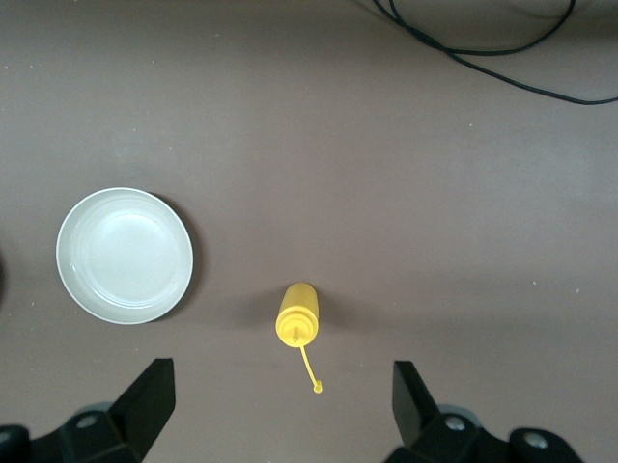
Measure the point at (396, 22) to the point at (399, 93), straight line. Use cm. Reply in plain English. A string stretched from the point at (396, 22) to the point at (399, 93) would measure 9.7 cm.
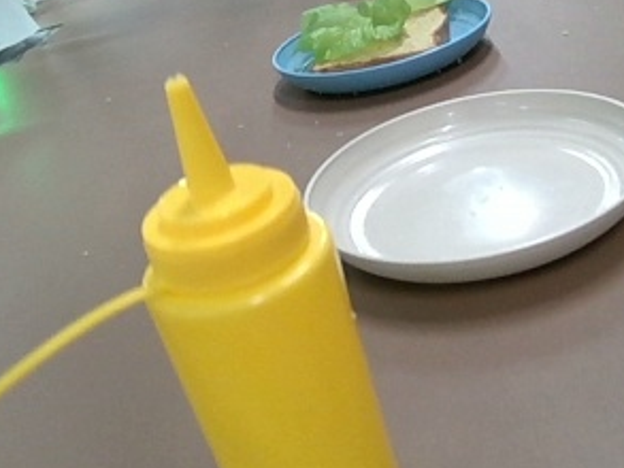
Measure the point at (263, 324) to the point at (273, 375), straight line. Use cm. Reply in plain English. A string stretched from the point at (263, 324) to the point at (273, 375) would measure 1.4 cm.
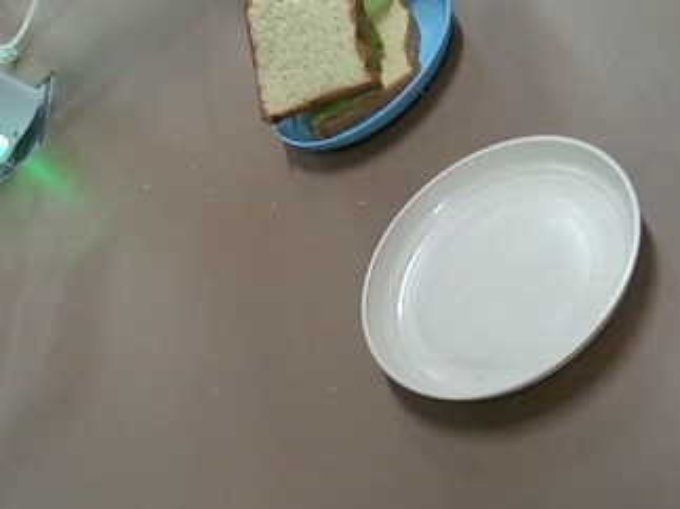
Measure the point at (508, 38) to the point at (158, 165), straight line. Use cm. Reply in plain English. A string stretched from the point at (508, 38) to the point at (158, 165) would measure 43.0 cm.
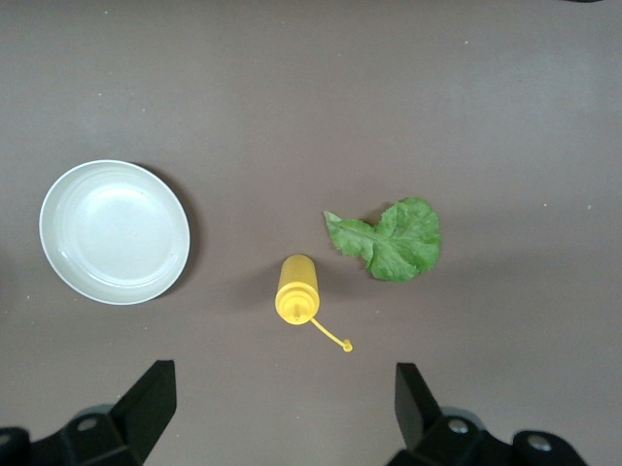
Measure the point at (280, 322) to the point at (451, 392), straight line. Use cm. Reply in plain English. A string stretched from the point at (280, 322) to the point at (451, 392) would measure 29.1 cm.
